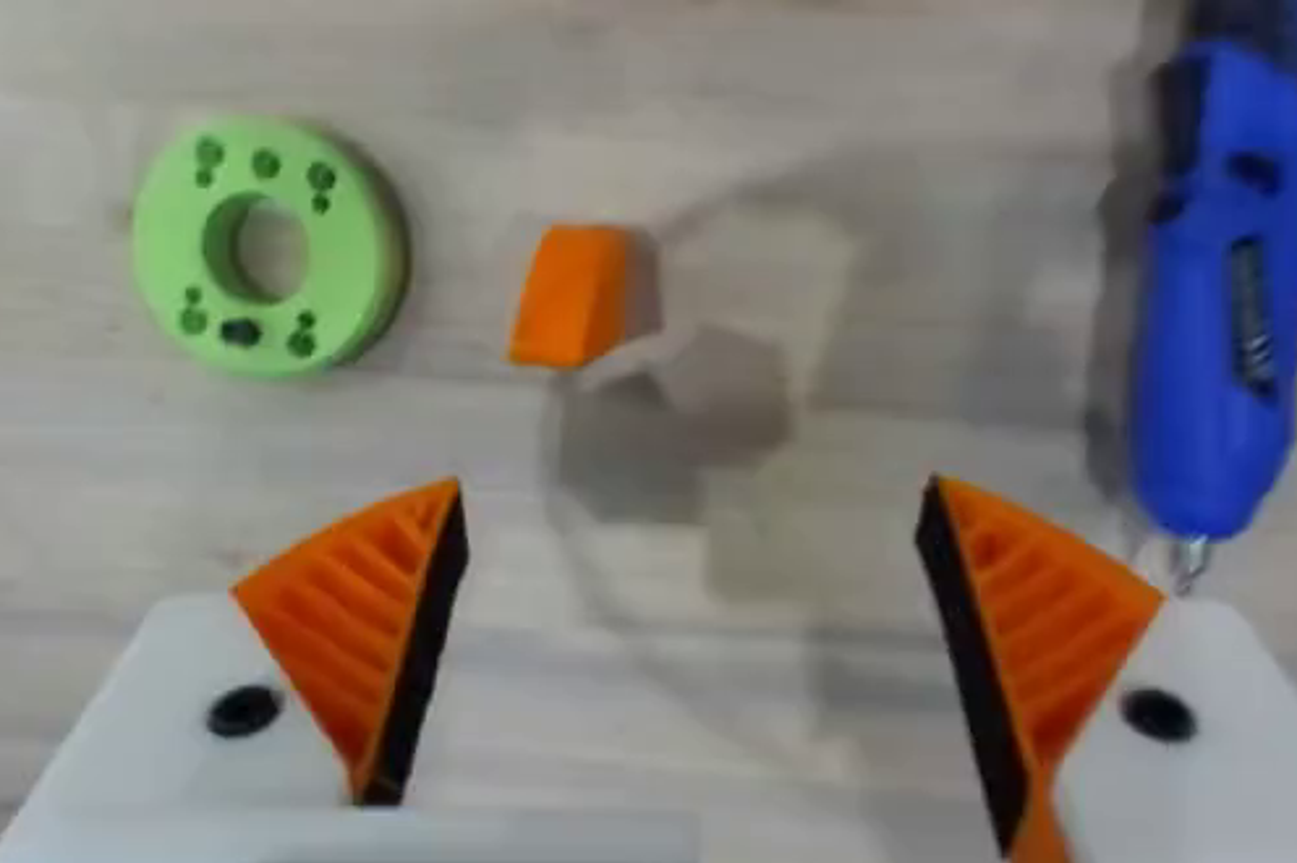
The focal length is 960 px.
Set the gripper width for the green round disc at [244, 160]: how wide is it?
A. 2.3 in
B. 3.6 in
B.
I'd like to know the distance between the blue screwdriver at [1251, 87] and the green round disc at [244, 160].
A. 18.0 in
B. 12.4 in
B.
